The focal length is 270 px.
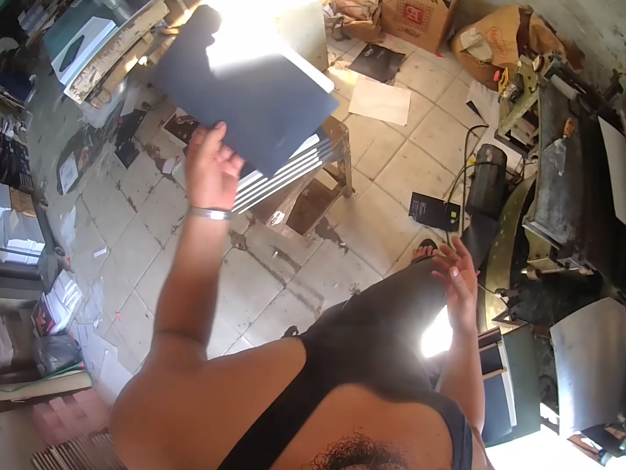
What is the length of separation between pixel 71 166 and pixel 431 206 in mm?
2045

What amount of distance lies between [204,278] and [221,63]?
289 millimetres

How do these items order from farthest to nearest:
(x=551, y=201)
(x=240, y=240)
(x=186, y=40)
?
1. (x=240, y=240)
2. (x=551, y=201)
3. (x=186, y=40)

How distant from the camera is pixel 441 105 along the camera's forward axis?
1106mm

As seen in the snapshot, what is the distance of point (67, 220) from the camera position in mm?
1144

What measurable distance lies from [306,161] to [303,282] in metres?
0.650

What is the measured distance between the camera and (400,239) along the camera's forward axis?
1080 millimetres

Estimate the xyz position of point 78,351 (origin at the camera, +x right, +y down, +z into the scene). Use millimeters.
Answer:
(-1297, 662, 976)

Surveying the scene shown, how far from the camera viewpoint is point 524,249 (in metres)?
0.726

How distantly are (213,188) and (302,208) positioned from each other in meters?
0.580

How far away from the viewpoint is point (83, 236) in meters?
1.140

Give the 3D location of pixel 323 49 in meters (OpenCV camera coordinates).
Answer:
(0.054, -0.844, 1.029)

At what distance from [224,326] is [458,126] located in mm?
1409

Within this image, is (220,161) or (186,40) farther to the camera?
(220,161)

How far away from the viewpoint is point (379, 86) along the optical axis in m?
1.138

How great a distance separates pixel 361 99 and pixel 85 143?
166.0 cm

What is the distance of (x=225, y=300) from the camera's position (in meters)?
1.139

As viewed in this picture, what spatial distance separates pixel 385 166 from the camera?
1116 millimetres

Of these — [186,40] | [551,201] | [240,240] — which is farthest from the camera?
[240,240]

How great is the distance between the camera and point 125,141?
1217 mm

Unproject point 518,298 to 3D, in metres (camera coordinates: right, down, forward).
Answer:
(0.696, 0.215, 0.706)
